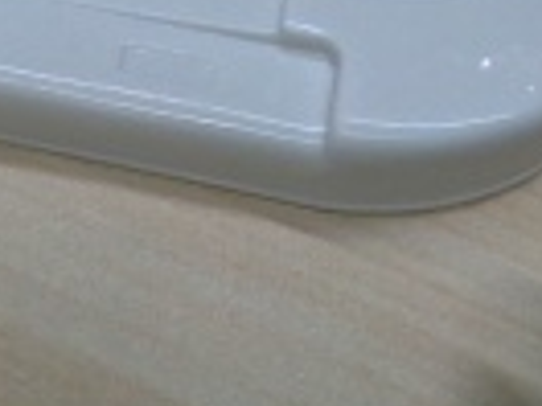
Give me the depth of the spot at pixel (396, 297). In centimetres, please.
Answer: Depth: 11.1 centimetres.
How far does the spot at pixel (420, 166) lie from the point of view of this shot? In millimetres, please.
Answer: It's about 111 millimetres away.
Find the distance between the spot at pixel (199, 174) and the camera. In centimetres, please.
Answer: About 11.1 centimetres from the camera.
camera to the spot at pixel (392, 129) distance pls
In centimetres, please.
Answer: Approximately 10.8 centimetres.
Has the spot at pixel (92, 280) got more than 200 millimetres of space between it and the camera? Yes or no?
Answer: no
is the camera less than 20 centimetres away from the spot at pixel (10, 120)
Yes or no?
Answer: yes
